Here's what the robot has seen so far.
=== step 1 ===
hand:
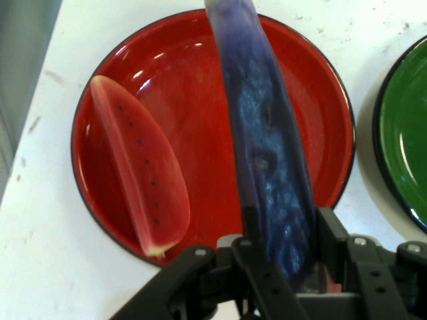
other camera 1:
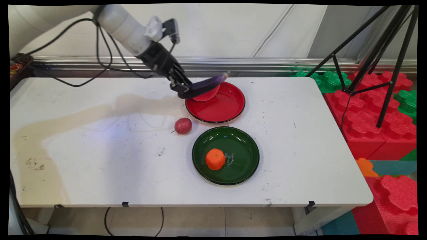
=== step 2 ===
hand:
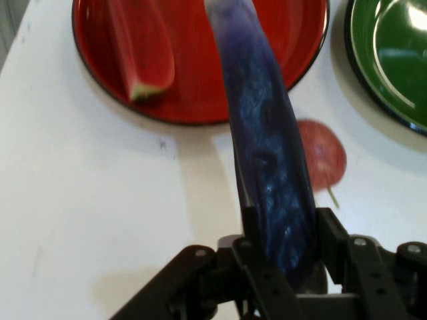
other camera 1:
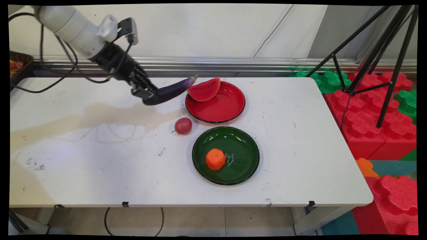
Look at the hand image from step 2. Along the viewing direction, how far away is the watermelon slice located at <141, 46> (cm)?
Approximately 34.4 centimetres
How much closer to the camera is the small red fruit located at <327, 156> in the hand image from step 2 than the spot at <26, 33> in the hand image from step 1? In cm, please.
20.7 centimetres
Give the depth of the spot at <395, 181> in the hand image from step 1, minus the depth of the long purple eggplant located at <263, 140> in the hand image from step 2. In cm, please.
15.2 centimetres
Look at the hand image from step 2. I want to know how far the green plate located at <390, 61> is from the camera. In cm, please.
Approximately 39.5 centimetres
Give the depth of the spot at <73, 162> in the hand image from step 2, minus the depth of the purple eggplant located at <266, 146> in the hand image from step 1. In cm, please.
21.2 centimetres
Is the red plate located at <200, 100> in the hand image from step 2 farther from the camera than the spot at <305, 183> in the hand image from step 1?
Yes
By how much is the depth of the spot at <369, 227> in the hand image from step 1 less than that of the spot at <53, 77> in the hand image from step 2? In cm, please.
6.6 centimetres
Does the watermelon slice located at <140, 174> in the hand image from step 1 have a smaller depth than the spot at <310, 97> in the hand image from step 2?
Yes
